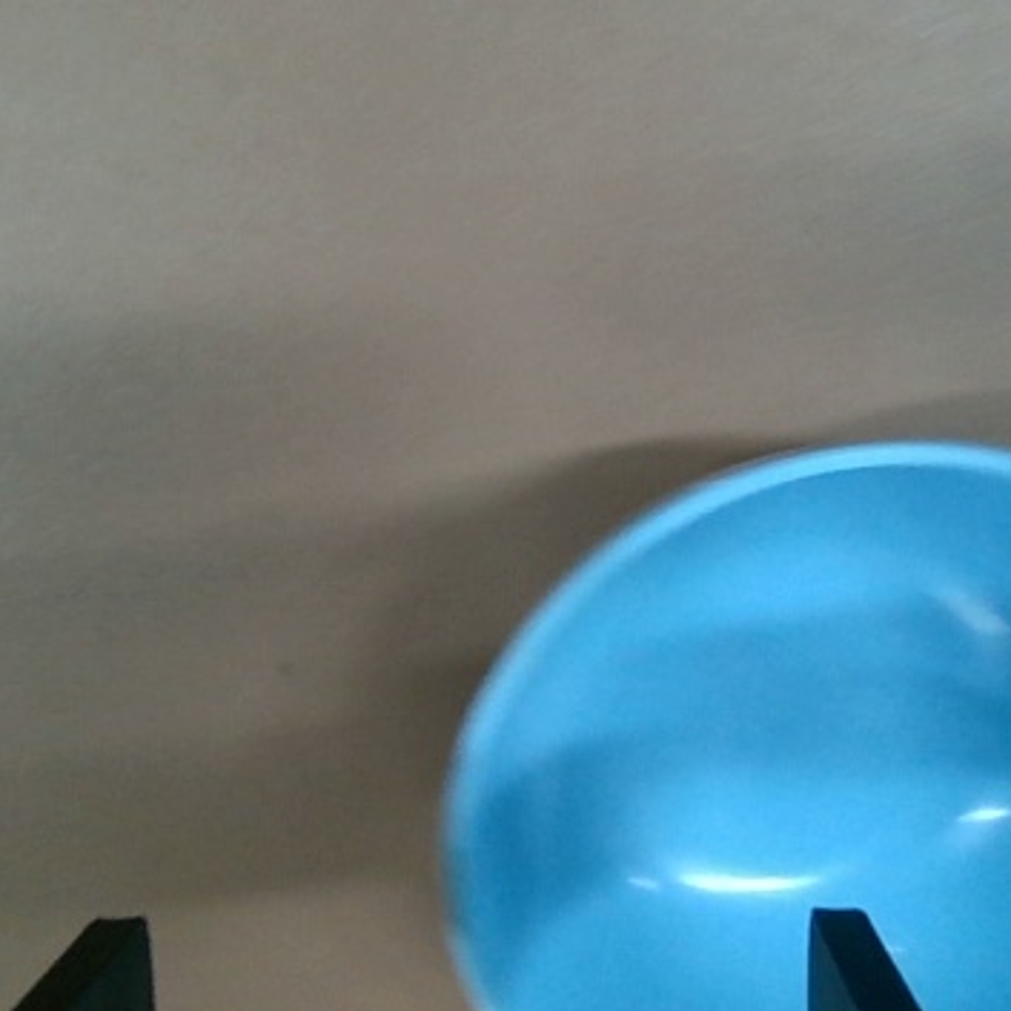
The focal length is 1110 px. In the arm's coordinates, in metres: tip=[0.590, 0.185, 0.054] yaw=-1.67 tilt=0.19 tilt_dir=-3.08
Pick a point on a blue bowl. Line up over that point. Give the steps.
Blue bowl: pixel (932, 688)
Going straight down, the gripper lands at: (487, 901)
Error right in the picture ≈ 0.085 m
Error up in the picture ≈ 0.012 m
Picture right, in the arm's axes = (cos(yaw), sin(yaw)) = (cos(-1.67), sin(-1.67)) = (-0.099, -0.995)
Picture up, in the arm's axes = (-sin(yaw), cos(yaw)) = (0.995, -0.099)
Move = error right · picture right + error up · picture up = 0.085 · (-0.099, -0.995) + 0.012 · (0.995, -0.099) = (0.004, -0.086) m
Goal = tip + move = (0.590, 0.185) + (0.004, -0.086) = (0.594, 0.099) m
Distance to move = √(0.004² + (-0.086)²) = 0.086 m
Lined up before the move (within 0.02 m)? 0.086 ≥ 0.02, so no
